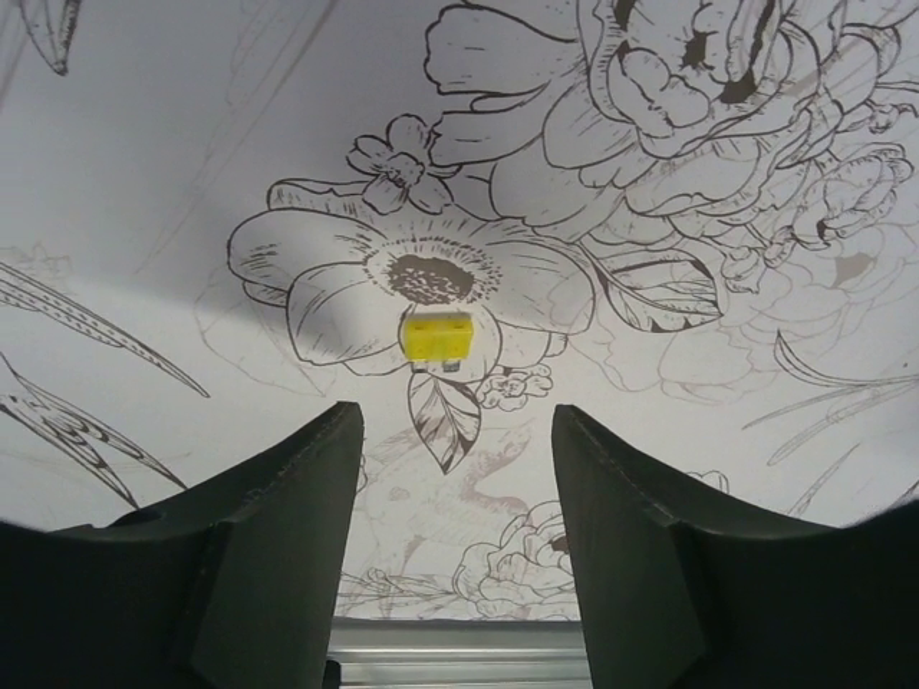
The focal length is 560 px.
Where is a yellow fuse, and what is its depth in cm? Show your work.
Position in the image: (438, 338)
Endpoints: (404, 342), (470, 342)
Span in the image = 470 - 404 = 66 px
Real span ~ 1.9 cm
Distance from the camera = focal length * real span / span in the image = 560 * 1.9 / 66 = 16.1 cm
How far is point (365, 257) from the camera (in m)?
0.143
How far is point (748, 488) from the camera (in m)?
0.245
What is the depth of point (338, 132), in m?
0.122
